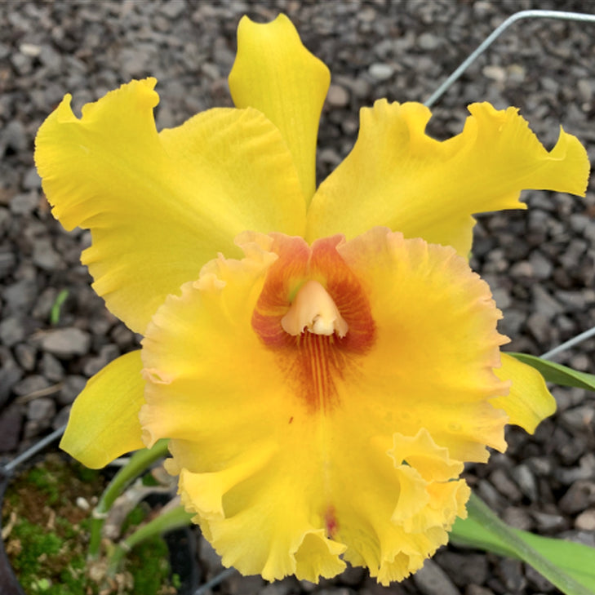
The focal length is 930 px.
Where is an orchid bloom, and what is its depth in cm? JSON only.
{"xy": [301, 309], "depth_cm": 24.5}
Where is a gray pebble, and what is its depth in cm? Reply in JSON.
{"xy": [66, 342], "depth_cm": 41.4}
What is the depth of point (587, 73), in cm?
57.6
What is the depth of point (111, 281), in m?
0.239
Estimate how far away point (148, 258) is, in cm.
24.1
